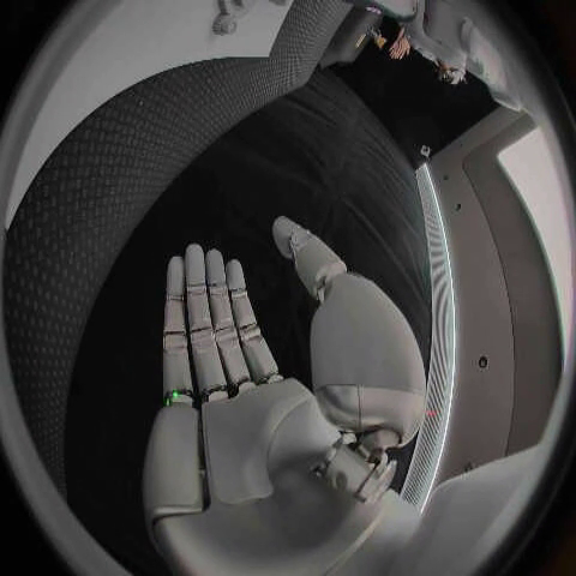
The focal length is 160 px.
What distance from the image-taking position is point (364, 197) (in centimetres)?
91.9

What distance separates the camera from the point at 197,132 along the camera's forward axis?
178mm

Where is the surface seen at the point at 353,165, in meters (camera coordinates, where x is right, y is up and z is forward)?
(0.483, 0.682, 0.945)

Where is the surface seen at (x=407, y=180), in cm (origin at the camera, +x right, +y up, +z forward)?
(138.4, 95.9, 135.2)

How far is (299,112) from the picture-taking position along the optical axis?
841 millimetres

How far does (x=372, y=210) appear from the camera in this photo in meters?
0.930

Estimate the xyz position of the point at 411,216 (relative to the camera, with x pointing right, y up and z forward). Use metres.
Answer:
(1.197, 0.535, 1.194)

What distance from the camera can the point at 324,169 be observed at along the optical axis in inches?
32.07

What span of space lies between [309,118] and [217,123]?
3.275ft

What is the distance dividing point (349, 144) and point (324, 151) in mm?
345

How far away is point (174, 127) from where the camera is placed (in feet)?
0.443

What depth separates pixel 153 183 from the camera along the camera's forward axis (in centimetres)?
15.3

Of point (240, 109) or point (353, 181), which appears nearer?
point (240, 109)

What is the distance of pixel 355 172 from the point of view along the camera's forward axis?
938mm

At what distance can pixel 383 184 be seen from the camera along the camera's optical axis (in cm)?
107.0

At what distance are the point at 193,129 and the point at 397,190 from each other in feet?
5.376

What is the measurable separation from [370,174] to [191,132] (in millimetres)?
1258

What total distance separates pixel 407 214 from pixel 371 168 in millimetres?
499

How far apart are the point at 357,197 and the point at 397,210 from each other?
53.3cm
